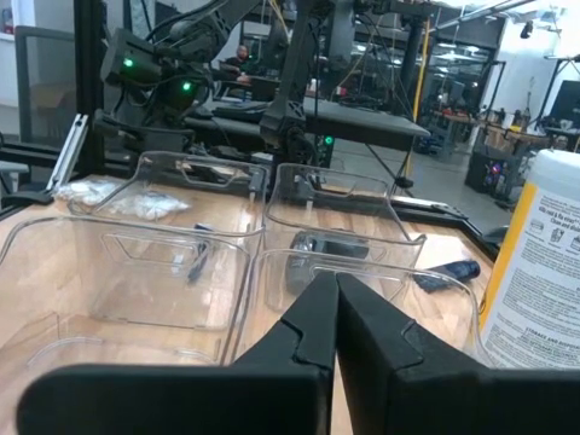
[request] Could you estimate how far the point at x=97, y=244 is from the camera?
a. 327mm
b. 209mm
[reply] a
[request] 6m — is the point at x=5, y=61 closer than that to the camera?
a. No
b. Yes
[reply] b
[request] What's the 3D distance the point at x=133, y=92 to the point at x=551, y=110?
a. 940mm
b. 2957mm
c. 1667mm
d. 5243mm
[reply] d
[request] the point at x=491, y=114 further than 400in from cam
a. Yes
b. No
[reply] b
